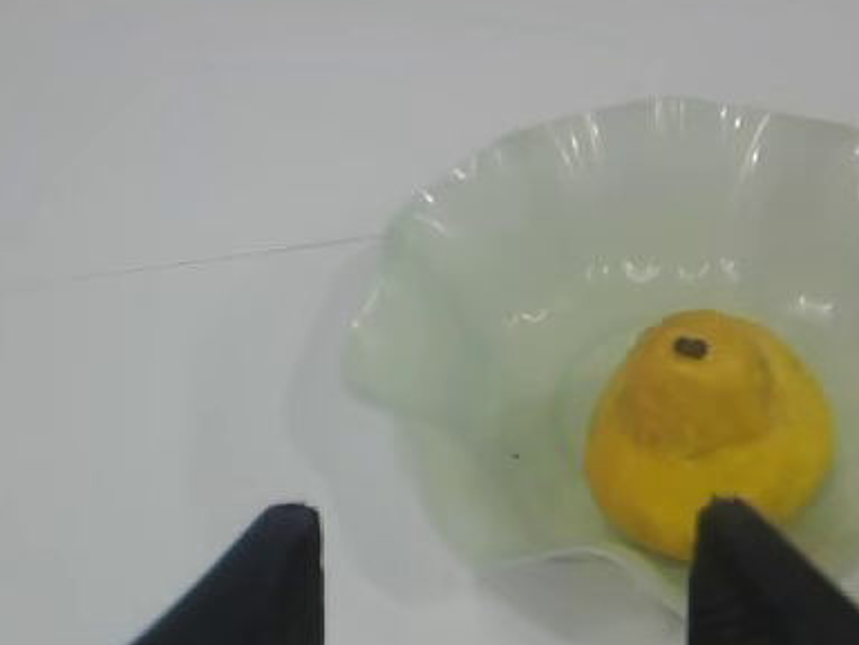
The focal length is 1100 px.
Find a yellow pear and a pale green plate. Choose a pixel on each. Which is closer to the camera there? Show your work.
Yellow pear: at (710, 410), depth ≈ 29.1 cm
Pale green plate: at (596, 225), depth ≈ 41.7 cm
Comparison: 29.1 < 41.7
Answer: yellow pear
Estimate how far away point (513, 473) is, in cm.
36.5
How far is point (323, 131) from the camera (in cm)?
51.8
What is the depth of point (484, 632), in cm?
33.0
